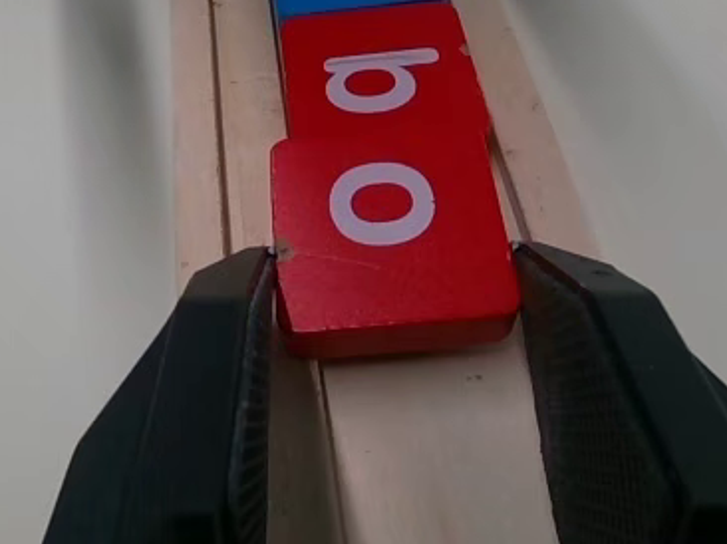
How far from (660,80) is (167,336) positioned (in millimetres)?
109

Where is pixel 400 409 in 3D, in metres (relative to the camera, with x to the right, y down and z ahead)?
(0.005, 0.018, 0.103)

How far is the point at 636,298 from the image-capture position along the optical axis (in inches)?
3.05

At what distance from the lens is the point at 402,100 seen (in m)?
0.112

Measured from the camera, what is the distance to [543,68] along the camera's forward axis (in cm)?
14.7

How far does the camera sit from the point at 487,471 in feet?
0.323

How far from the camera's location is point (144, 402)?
6.7 centimetres

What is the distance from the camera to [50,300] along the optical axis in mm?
125

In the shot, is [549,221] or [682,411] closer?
[682,411]

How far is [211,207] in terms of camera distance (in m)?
0.122

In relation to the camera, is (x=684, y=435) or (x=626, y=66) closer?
(x=684, y=435)

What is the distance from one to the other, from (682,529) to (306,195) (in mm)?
57

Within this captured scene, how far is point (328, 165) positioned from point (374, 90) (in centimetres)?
1.7

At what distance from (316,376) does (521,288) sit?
0.030 metres

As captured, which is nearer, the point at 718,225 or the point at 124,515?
the point at 124,515

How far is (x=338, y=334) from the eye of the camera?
0.091 metres

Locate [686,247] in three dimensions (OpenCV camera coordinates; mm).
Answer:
(51, -4, 127)

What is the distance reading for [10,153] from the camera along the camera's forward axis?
0.140 m

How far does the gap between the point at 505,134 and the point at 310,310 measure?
55 mm

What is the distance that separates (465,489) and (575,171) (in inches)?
2.46

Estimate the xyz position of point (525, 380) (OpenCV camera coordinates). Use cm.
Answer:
(2.1, 1.4, 10.6)
